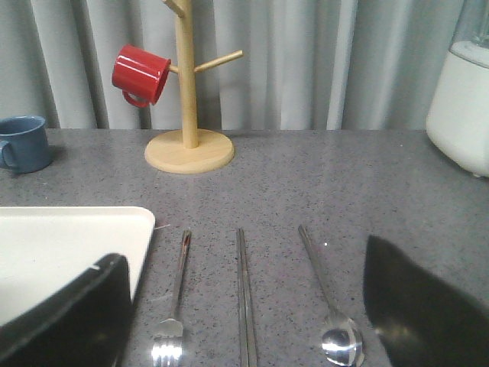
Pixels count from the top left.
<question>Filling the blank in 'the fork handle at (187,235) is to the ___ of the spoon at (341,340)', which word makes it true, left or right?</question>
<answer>Left</answer>
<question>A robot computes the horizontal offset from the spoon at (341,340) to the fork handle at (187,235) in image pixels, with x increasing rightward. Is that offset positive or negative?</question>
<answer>Negative</answer>
